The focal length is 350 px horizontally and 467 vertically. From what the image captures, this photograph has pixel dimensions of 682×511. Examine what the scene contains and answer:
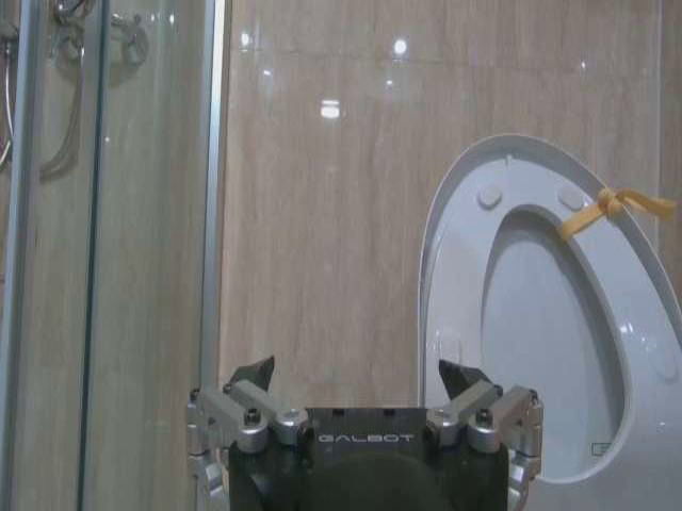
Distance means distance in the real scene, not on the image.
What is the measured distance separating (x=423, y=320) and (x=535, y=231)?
240 mm

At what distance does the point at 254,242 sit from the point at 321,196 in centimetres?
17.5

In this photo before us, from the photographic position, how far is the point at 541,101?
33.30 inches

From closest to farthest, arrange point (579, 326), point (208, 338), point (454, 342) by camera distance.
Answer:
point (454, 342), point (579, 326), point (208, 338)

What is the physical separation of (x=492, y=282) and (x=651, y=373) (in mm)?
220

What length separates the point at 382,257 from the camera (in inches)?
31.68

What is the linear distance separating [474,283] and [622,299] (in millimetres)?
216

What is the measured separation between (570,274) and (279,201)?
59.1 cm

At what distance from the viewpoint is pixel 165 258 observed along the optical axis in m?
0.636

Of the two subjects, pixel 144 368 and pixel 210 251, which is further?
pixel 210 251

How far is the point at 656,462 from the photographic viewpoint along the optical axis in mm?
437

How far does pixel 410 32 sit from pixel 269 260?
0.539 meters

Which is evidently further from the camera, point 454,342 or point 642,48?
point 642,48

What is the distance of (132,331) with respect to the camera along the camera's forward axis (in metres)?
0.553

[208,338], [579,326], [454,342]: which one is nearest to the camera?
[454,342]

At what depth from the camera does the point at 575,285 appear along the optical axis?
1.814 ft

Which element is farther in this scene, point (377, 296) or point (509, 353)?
point (377, 296)

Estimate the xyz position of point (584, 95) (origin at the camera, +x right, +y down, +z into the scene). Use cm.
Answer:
(60.8, -30.5, 84.8)

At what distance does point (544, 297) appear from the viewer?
0.559 m

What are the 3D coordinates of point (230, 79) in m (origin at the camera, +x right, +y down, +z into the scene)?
(-0.263, -0.322, 0.825)

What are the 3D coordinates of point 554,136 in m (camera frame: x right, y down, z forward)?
(0.529, -0.226, 0.842)

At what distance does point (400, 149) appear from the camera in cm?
83.1

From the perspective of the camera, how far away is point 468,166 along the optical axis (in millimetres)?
593
